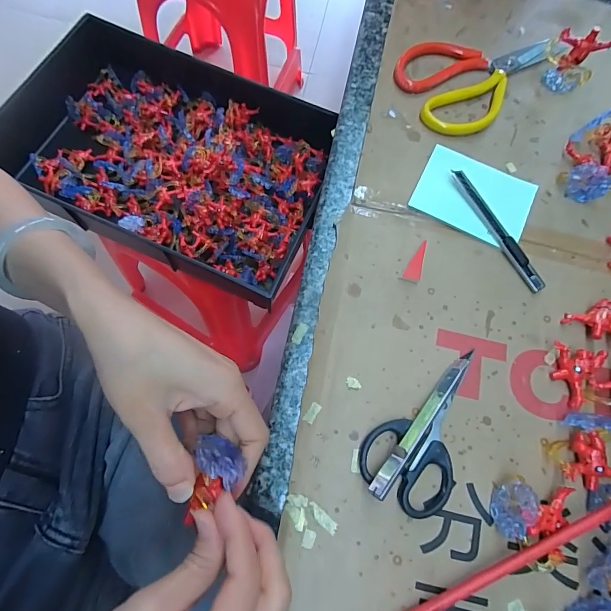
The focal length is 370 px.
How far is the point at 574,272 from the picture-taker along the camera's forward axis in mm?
330

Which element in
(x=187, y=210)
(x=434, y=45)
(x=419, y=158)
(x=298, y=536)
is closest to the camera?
(x=298, y=536)

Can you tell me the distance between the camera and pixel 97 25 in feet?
2.04

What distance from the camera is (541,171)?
362 mm

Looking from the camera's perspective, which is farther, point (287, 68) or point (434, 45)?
point (287, 68)

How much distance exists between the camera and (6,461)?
0.27 metres

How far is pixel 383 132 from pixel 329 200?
0.300 feet

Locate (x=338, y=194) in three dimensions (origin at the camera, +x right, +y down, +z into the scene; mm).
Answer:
(30, -101, 343)

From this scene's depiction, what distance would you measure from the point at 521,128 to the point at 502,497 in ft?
1.13

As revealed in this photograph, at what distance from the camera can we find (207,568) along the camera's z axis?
0.18m

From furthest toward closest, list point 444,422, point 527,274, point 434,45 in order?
point 434,45 > point 527,274 > point 444,422

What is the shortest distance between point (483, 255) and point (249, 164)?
1.301 ft

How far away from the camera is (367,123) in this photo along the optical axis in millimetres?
368

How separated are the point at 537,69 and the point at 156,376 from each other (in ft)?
1.58

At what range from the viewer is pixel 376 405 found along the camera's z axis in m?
0.28

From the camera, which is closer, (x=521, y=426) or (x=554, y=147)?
(x=521, y=426)

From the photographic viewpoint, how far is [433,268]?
31.6 centimetres

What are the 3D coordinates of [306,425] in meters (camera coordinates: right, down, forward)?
(0.001, 0.088, 0.270)

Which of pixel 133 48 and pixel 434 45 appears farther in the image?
pixel 133 48

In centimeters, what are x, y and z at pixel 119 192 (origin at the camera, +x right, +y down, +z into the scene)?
(-29.3, -17.7, 58.5)

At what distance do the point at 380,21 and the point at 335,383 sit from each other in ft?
1.33

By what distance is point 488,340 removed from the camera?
0.994ft

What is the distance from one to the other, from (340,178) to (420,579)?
12.68 inches
